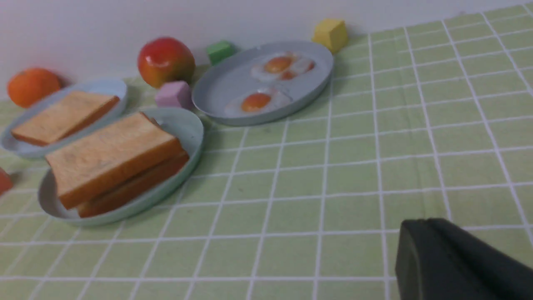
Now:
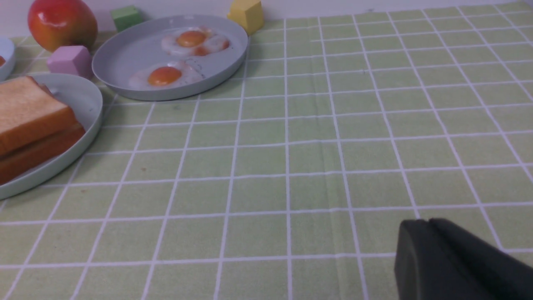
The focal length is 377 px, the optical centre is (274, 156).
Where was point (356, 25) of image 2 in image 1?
[447, 30]
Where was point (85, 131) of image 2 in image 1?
[189, 157]
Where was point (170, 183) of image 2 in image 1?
[265, 202]
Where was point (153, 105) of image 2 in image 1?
[246, 129]
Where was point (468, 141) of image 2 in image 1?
out of view
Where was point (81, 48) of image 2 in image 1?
[182, 83]
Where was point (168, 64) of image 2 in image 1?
[258, 90]
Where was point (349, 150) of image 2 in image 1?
[448, 164]
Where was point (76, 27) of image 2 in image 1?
[178, 64]
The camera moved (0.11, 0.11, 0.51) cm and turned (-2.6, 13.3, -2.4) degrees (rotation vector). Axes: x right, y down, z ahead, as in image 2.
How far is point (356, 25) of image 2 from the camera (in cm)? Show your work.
Same point in image 1: (447, 30)
Lens distortion: small
Corrected for the turn = (447, 30) rotated by (2.6, -13.3, 2.4) degrees = (356, 26)
Shift in y = 26 − 25 = 1 px, too small to triangulate
Depth by eye ≈ 50.9 cm
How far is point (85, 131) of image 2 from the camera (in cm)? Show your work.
Same point in image 1: (189, 157)
Lens distortion: small
Corrected for the turn = (189, 157) rotated by (2.6, -13.3, 2.4) degrees = (90, 133)
Shift in x = 90 − 85 = 5 px, too small to triangulate
Depth by eye ≈ 37.8 cm
